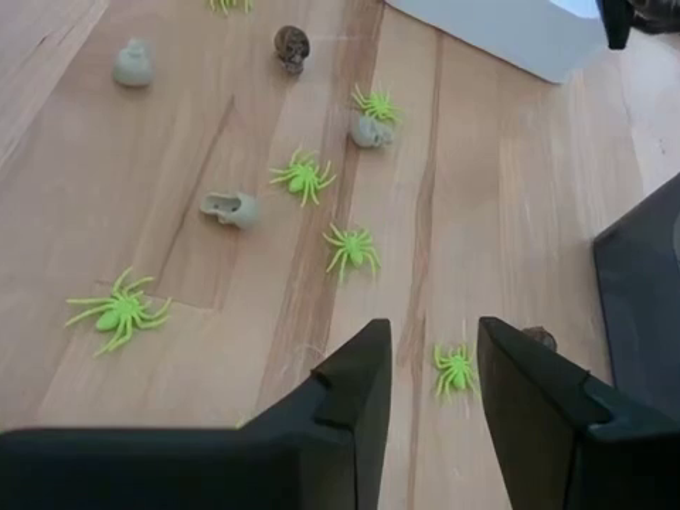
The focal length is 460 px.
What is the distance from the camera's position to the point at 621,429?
0.176ft

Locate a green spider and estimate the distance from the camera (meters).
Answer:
(456, 371), 0.217 meters

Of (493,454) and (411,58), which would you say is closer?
(493,454)

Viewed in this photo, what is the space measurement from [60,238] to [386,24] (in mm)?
242

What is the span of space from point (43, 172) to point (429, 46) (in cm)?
25.0

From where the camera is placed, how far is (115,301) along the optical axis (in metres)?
0.18

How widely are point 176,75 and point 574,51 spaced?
0.909ft

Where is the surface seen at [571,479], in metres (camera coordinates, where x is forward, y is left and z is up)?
(0.058, -0.031, -0.030)

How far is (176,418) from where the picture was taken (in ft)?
0.57

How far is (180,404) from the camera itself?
17.6 centimetres

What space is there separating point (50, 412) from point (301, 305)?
0.317ft

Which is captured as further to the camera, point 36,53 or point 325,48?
point 325,48

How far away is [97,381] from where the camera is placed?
171 millimetres

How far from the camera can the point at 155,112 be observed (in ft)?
0.74

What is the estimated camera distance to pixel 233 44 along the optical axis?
0.26 metres

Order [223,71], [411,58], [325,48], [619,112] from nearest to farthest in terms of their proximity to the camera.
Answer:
1. [223,71]
2. [325,48]
3. [411,58]
4. [619,112]

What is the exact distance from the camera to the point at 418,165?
0.27 metres

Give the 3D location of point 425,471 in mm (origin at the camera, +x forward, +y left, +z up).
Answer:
(194, -37, -93)
